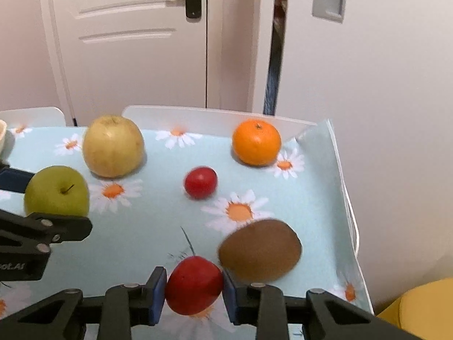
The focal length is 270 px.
Q1. What is wider in real life, the small red fruit @ (195, 284) or the orange @ (256, 140)?
A1. The orange

Q2. can you tell me if the small red fruit @ (195, 284) is down or up from the orange @ (256, 140) in the picture?
A2. Down

Q3. The orange @ (256, 140) stays put; to reach it, must the small red fruit @ (195, 284) move farther from the camera or closer to it?
A3. Farther

